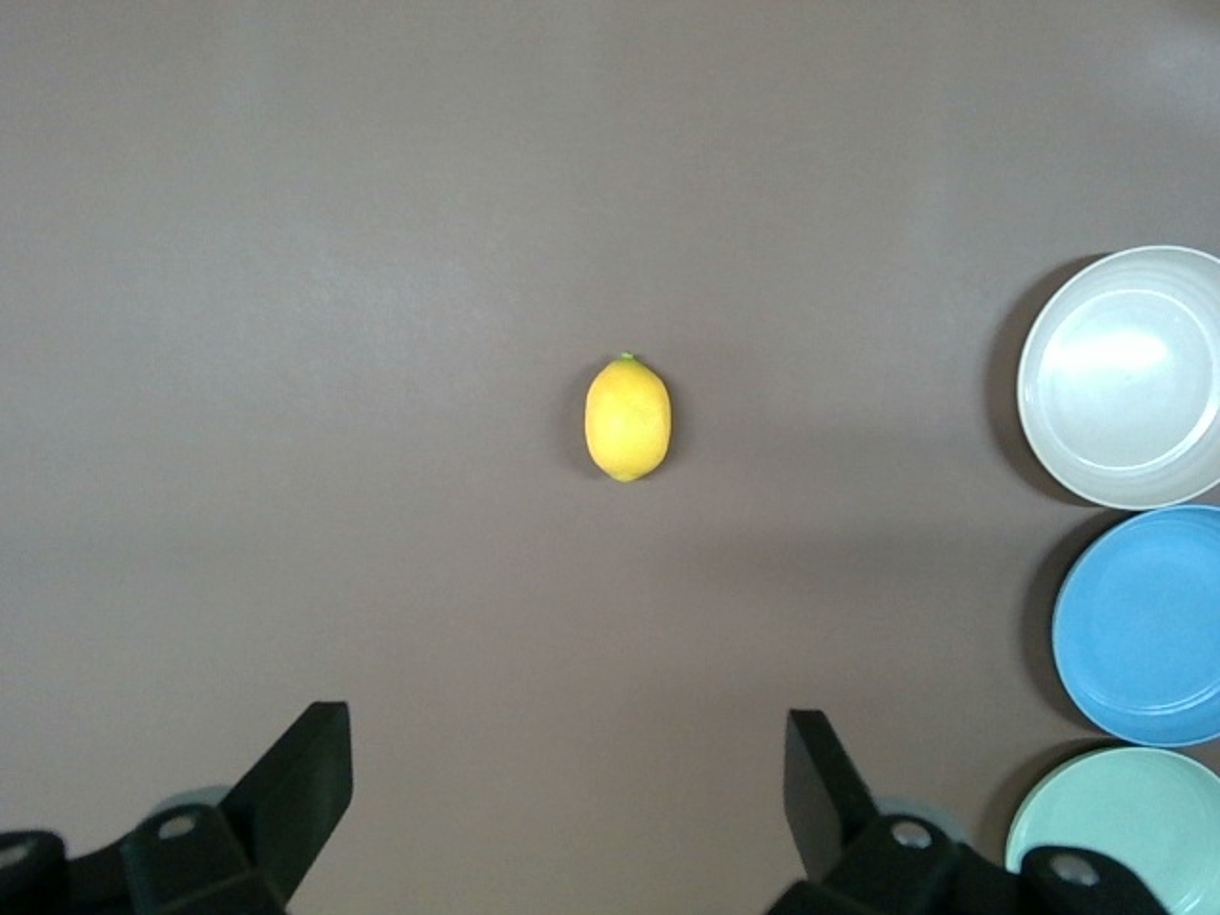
the yellow lemon @ <626, 418> breadth:
6cm
the yellow lemon @ <626, 418> measured length:
9cm
